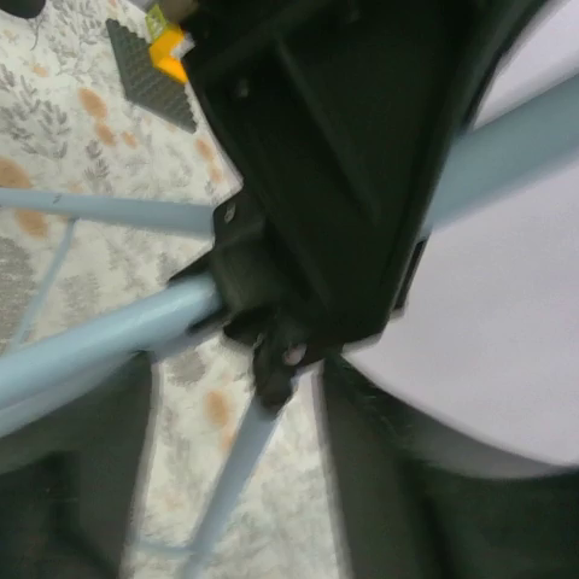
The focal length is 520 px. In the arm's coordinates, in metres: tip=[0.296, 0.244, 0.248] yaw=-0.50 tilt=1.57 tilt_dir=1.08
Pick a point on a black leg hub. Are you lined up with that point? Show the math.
Black leg hub: pixel (311, 158)
Where the gripper would land if lowered vertically: (233, 359)
Offset right in the image ~ -0.026 m (measured parallel to the ground, though from here the point appears right of the landing spot)
Offset up in the image ~ 0.025 m
Image right, in the arm's axes = (cos(yaw), sin(yaw)) = (cos(-0.50), sin(-0.50)) = (0.878, -0.479)
Image up, in the arm's axes = (-sin(yaw), cos(yaw)) = (0.479, 0.878)
Move = offset right * image right + offset up * image up = -0.026 * (0.878, -0.479) + 0.025 * (0.479, 0.878) = (-0.011, 0.034) m
Target = tip + move = (0.296, 0.244) + (-0.011, 0.034) = (0.285, 0.278) m
Length of the move = sqrt((-0.011)**2 + 0.034**2) = 0.036 m
Lined up (within 0.02 m)? 0.036 >= 0.02, so no
